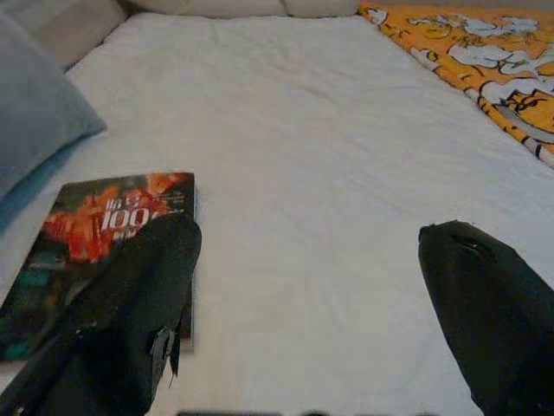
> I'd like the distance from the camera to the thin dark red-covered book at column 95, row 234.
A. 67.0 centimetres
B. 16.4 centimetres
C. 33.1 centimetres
C. 33.1 centimetres
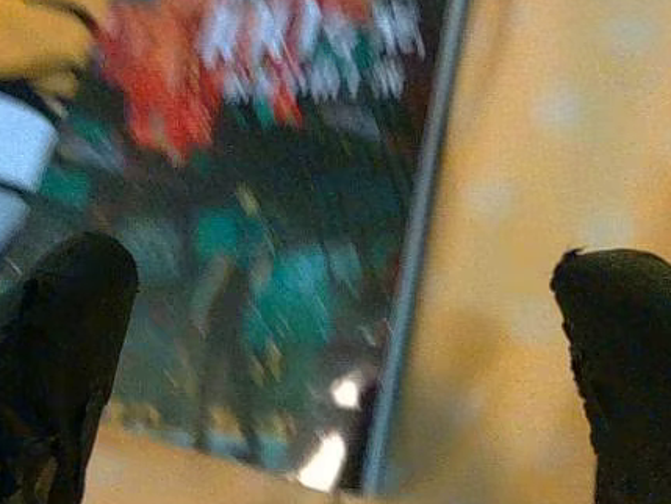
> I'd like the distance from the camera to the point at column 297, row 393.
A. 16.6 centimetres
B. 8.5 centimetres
A. 16.6 centimetres
